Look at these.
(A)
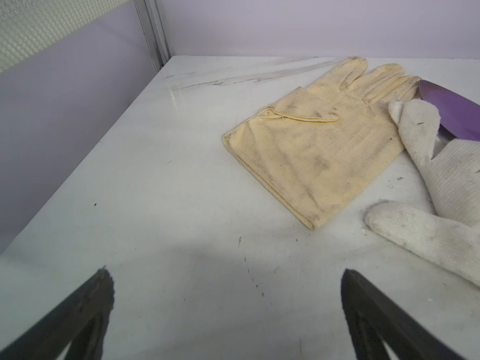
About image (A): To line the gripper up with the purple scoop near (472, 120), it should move 24.7 cm right and 1.4 cm up.
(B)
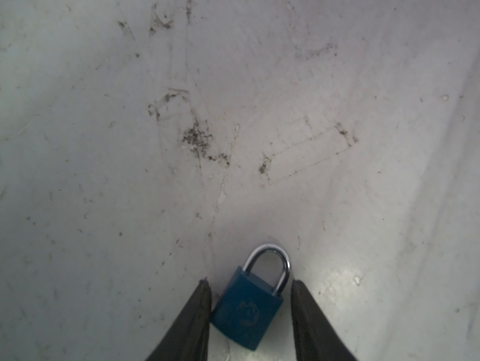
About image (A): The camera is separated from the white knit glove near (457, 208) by 16.3 cm.
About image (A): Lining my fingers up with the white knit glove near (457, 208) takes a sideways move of 16.6 cm right.
